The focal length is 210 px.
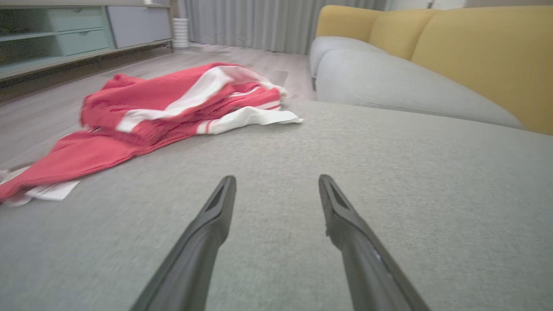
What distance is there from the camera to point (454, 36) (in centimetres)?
103.8

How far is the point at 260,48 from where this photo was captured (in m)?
3.465

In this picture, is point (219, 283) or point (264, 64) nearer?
point (219, 283)

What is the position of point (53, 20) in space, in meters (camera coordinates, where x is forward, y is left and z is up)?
(1.255, 1.448, 0.942)

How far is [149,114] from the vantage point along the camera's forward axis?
0.232 metres

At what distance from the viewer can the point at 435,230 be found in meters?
0.176

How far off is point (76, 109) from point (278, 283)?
158.9 centimetres

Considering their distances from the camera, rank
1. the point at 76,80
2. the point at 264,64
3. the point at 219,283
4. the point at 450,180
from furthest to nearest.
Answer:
the point at 264,64, the point at 76,80, the point at 450,180, the point at 219,283

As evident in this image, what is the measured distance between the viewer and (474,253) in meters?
0.162

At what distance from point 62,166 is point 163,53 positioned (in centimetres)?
292.2

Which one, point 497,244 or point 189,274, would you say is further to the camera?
point 497,244

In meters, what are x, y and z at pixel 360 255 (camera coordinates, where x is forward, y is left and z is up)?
(0.066, -0.026, -0.028)

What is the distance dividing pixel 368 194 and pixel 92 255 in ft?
0.759

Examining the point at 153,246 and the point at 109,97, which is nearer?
the point at 153,246

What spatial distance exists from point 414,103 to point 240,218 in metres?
0.642

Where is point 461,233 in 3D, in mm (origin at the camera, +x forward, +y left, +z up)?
(176, -158, -58)

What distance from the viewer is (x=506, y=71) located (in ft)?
2.359

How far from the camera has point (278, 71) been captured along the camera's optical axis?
229.4 centimetres

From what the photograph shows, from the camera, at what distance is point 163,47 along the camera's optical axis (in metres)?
2.806

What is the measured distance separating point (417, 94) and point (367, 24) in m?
2.288

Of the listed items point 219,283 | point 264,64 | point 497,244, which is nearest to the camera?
point 219,283

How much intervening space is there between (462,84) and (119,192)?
129.6cm

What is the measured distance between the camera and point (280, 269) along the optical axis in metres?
0.147
